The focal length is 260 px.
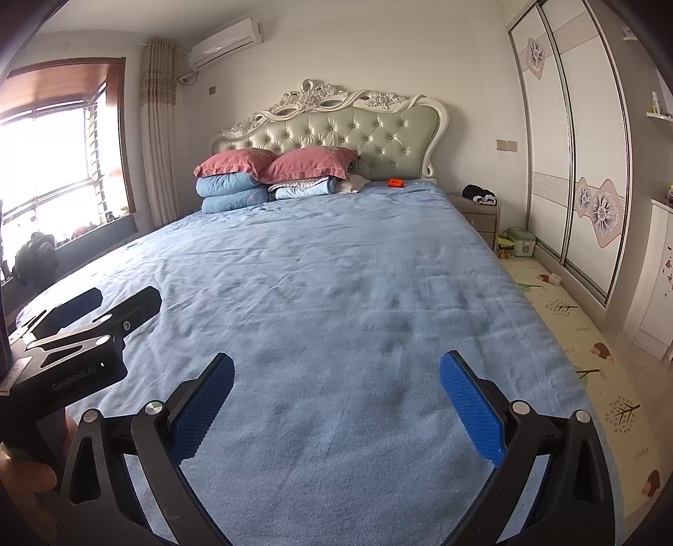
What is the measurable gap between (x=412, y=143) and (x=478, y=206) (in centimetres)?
67.4

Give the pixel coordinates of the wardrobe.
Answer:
(581, 160)

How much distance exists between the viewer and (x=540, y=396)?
0.559 ft

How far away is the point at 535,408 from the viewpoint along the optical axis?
16.1 cm

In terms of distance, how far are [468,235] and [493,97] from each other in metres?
1.825

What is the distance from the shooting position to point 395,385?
0.736ft

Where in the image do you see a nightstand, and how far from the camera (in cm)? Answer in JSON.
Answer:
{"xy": [480, 210], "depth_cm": 153.6}

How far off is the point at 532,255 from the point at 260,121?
2.566 meters

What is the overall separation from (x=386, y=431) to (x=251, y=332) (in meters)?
0.222

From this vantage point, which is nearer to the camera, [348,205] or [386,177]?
[348,205]

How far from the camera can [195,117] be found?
2015 millimetres

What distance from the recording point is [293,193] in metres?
1.626

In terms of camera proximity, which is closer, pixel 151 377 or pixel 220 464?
pixel 220 464

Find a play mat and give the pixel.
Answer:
(581, 336)

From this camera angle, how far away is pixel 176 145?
78.11 inches

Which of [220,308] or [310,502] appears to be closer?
[310,502]

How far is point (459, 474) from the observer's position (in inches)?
5.13

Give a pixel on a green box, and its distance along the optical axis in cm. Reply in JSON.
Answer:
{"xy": [520, 242], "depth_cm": 163.9}

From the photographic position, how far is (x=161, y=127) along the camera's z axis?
1664 millimetres

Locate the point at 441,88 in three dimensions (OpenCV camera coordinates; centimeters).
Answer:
(84.7, -154.4, 148.8)

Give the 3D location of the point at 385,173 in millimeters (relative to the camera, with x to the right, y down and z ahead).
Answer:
(388, -837, 1824)
